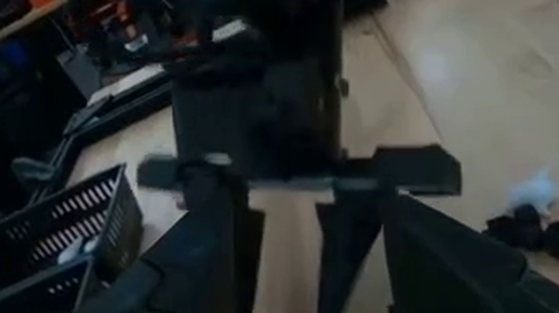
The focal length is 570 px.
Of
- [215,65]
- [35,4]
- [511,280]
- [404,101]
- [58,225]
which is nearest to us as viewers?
[511,280]

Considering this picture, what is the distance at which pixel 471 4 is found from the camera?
50.6 cm

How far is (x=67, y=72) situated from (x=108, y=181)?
9.567 ft

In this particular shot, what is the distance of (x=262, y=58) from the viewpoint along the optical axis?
0.803 feet

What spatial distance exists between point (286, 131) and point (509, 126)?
180 millimetres

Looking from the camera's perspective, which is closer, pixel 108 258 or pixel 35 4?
pixel 108 258

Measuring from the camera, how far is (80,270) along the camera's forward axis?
0.381 meters

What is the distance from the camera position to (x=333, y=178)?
0.259m

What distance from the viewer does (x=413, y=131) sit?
40.2 cm

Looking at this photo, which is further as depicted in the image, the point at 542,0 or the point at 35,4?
the point at 35,4

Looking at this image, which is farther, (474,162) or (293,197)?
(293,197)

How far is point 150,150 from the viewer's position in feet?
1.929

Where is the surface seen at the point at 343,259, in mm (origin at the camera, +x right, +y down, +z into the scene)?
(30, 48, 269)

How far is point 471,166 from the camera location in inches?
13.61

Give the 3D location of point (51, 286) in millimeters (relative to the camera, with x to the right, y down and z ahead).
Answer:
(-154, 87, 388)

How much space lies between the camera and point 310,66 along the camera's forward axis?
24.7cm

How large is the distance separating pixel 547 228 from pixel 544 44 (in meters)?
0.187

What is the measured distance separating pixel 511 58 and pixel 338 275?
0.241m

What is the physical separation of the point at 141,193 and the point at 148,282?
471 millimetres

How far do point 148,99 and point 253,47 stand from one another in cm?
44.4

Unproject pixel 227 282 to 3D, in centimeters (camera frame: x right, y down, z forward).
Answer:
(-0.8, 1.8, 8.3)

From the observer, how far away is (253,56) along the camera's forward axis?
24.5cm

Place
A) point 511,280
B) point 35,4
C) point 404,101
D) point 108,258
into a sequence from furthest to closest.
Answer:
point 35,4 > point 404,101 > point 108,258 > point 511,280
